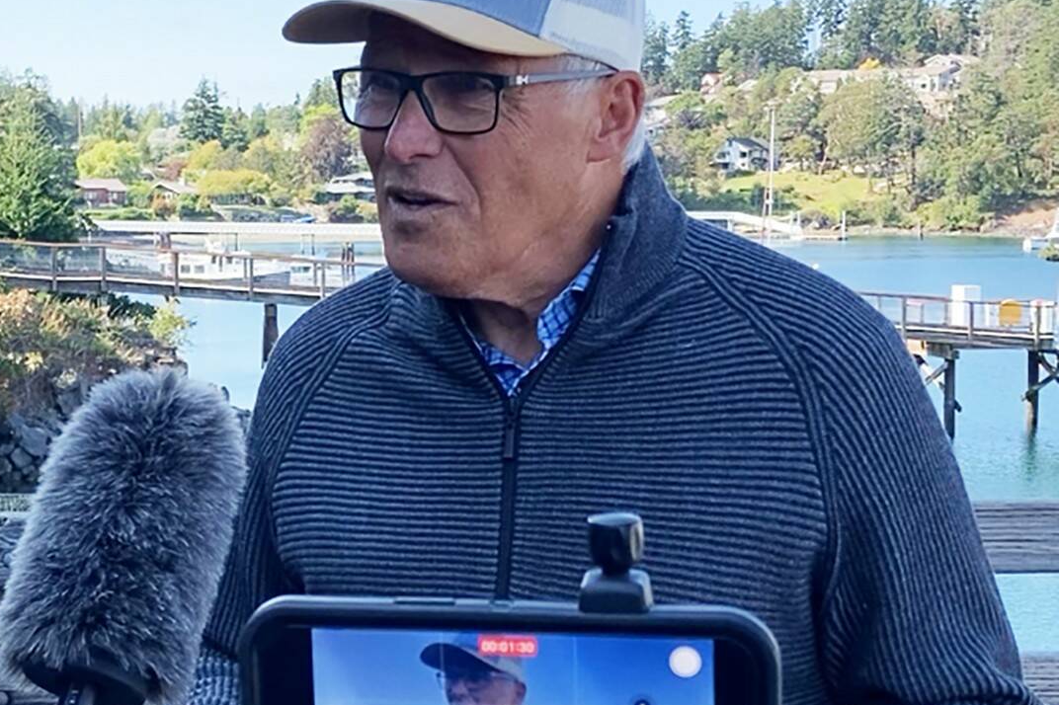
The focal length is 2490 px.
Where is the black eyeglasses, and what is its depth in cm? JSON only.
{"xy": [437, 95], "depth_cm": 156.8}
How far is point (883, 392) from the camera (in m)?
1.54
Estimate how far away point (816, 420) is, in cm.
153.5
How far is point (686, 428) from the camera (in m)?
1.56
